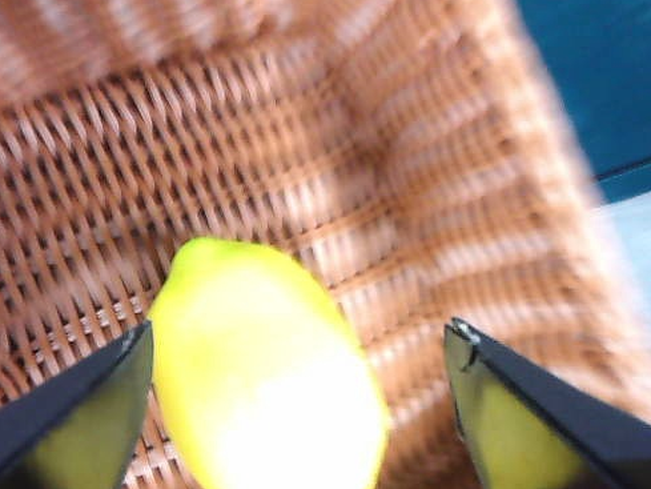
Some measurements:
From the camera, how far is the lemon at (266, 392)? -> 98 mm
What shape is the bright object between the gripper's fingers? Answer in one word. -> Oval
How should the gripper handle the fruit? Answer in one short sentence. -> Close the fingers gently around its sides so it isn't squashed.
Give me the depth of the basket at (305, 164). -> 209 mm
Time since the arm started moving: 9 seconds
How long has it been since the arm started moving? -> 9 seconds
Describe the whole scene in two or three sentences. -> A bright yellow lemon rests in a brown woven basket, with the two dark fingers of a gripper on either side of it. The lemon is overexposed and parts of the picture are blurred. A patch of blue shows beyond the basket's edge at the upper right.
